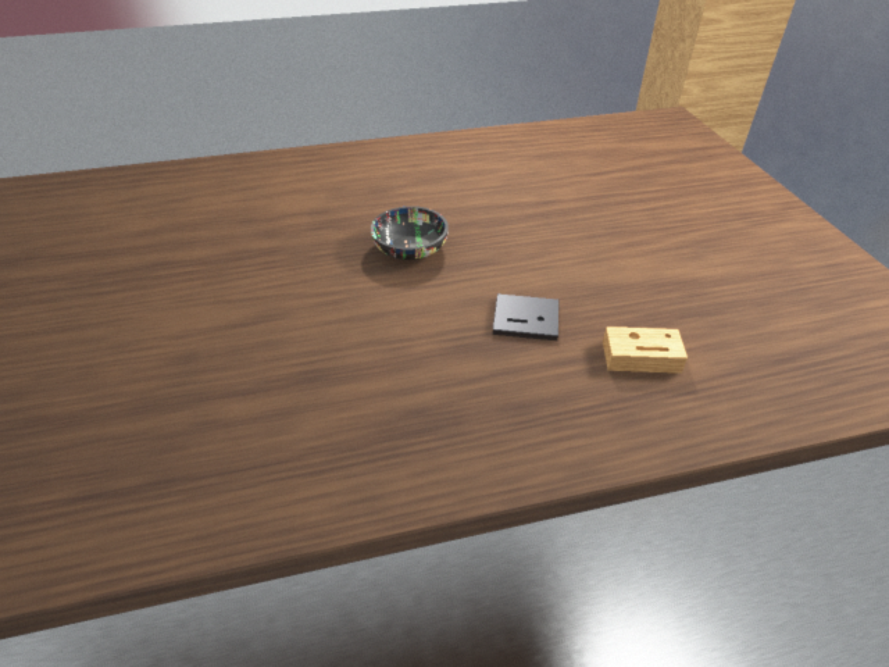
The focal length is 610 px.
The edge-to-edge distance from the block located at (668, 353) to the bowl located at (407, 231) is 9.0 inches.
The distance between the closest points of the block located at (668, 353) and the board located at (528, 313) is 1.9 inches.
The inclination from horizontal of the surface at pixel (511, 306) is 0 deg.
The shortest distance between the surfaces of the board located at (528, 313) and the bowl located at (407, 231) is 3.9 inches.
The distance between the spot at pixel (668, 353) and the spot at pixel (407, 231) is 14.5 inches.
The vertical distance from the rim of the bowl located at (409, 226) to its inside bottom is 1.1 inches.
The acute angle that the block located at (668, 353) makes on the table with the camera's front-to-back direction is 87 deg.
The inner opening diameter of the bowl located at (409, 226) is 3.5 inches.
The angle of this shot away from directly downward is 47 deg.
